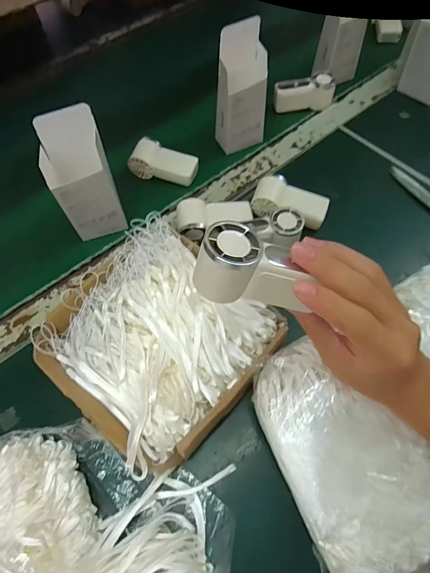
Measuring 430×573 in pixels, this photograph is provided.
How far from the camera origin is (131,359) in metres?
0.388

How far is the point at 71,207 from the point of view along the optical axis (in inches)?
17.31

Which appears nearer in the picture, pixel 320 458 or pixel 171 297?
pixel 320 458

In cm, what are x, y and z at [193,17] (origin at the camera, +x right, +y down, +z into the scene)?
(-4.4, -55.9, 78.1)

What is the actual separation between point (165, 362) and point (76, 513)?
0.479 feet

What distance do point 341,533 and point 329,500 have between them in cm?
2.5

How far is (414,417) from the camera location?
30.1 centimetres

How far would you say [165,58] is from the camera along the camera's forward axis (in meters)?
0.841

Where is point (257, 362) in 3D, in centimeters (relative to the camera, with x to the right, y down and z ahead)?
(3.9, 7.1, 35.2)

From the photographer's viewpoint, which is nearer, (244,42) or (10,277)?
(244,42)

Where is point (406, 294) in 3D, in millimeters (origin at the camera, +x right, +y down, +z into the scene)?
(200, 8, 394)

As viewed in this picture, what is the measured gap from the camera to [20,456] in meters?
0.336

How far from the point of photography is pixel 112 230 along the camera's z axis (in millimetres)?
482

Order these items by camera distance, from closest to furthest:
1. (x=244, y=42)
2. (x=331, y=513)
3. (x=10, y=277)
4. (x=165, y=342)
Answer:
(x=331, y=513) → (x=165, y=342) → (x=244, y=42) → (x=10, y=277)

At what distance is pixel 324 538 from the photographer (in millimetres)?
311

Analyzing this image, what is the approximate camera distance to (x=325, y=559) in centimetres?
31.1

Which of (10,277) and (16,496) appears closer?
(16,496)

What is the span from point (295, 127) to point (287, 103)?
0.041m

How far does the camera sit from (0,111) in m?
0.650

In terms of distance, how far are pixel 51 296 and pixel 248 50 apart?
1.265 ft

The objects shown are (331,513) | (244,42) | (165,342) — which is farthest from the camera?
(244,42)

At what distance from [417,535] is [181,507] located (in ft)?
0.658

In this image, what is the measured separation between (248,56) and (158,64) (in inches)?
18.32
